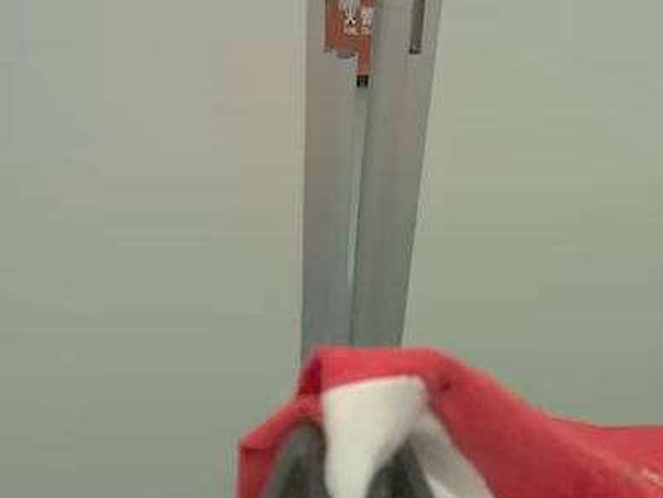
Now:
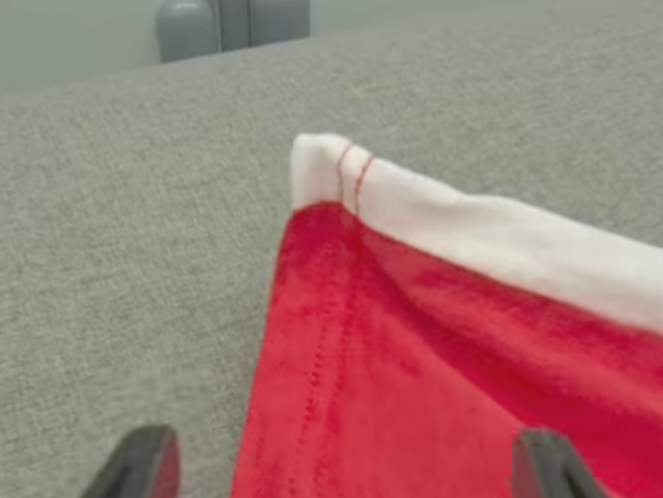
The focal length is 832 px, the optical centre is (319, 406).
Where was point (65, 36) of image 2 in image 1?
[200, 428]
